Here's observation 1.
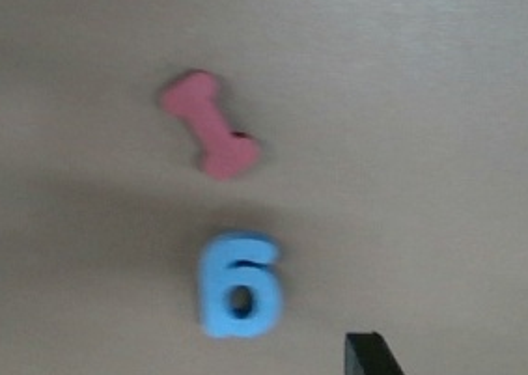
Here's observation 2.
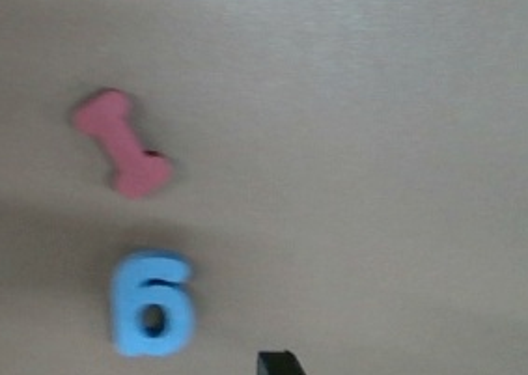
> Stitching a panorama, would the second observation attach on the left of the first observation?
No
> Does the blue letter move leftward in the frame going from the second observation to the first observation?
No
